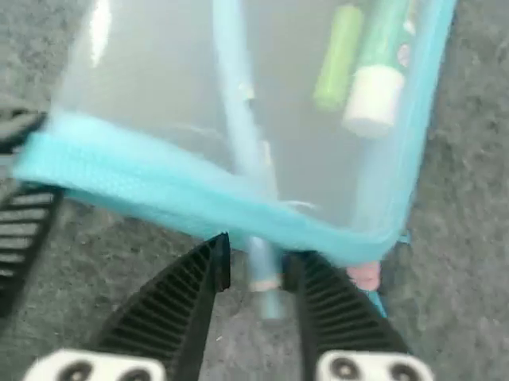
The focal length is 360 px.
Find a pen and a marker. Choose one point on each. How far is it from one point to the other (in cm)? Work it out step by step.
Pen: at (239, 143), depth ~ 16.5 cm
Marker: at (338, 55), depth ~ 17.7 cm
Gap across the image ~ 6.5 cm
Depth gap = 17.7 - 16.5 = 1.2 cm
Straight-line distance = sqrt(gap across the image**2 + depth gap**2) = sqrt(6.5**2 + 1.2**2) = 6.6 cm
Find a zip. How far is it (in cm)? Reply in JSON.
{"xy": [184, 191], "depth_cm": 11.8}
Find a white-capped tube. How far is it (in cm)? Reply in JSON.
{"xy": [378, 79], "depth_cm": 17.6}
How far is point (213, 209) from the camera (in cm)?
12.1
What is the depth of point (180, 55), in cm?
17.0
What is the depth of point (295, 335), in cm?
18.6
